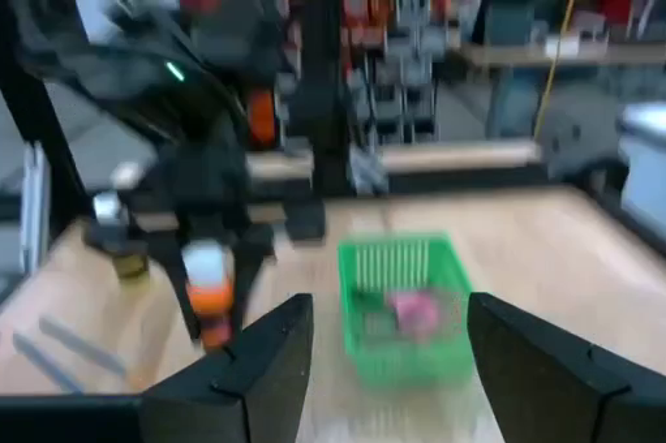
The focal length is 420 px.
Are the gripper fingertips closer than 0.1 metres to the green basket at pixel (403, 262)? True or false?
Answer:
false
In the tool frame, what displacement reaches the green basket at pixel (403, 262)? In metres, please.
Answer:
right 0.045, then down 0.122, then forward 0.303
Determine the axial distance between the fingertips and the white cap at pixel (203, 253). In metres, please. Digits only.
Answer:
0.185
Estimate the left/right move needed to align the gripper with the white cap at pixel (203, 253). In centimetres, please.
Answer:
left 11.6
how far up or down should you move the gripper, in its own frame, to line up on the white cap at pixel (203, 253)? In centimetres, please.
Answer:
down 6.3
